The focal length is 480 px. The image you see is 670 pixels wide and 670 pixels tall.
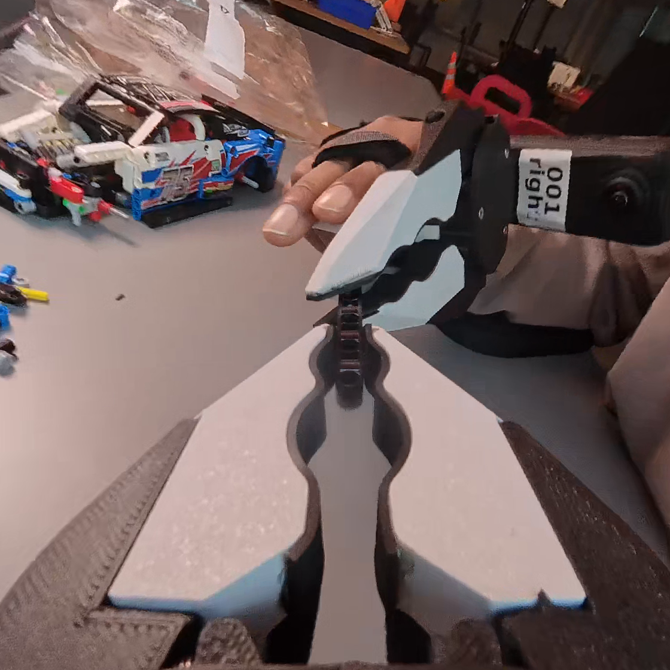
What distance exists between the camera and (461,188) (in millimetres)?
229

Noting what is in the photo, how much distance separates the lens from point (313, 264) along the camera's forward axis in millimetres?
405

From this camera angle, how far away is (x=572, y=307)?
0.38 meters

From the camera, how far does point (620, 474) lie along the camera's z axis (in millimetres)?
297

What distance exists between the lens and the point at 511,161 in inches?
10.21

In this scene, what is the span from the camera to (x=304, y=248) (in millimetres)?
423

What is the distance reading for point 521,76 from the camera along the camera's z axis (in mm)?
4571

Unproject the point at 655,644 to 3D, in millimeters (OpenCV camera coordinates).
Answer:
(40, 38, 55)

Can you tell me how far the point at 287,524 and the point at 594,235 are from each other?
0.23 meters

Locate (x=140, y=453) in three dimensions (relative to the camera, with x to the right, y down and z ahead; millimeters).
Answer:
(-84, 53, 209)

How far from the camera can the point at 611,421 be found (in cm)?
34.3

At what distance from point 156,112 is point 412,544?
0.38m

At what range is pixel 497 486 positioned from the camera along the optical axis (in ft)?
0.26

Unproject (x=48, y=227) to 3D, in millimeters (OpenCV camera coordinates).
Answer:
(-185, -68, 330)
